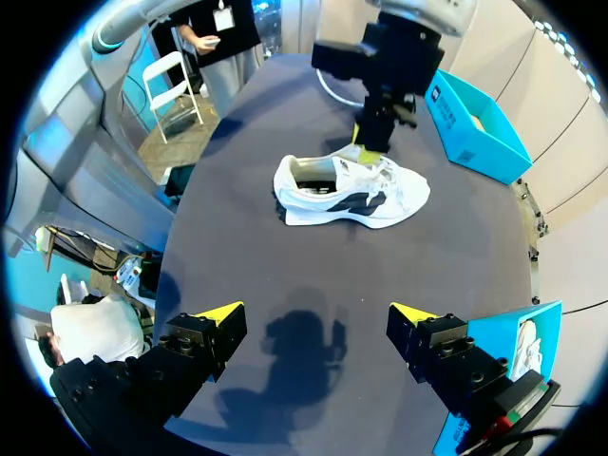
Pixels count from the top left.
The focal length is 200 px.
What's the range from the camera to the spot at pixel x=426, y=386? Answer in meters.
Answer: 0.260 meters
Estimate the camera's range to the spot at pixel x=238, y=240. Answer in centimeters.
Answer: 34.4 centimeters
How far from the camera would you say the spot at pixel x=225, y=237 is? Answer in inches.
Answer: 13.6 inches
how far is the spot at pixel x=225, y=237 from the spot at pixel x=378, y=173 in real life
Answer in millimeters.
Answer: 292 millimeters
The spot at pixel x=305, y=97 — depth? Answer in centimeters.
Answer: 49.3 centimeters
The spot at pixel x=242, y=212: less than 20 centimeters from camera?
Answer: no
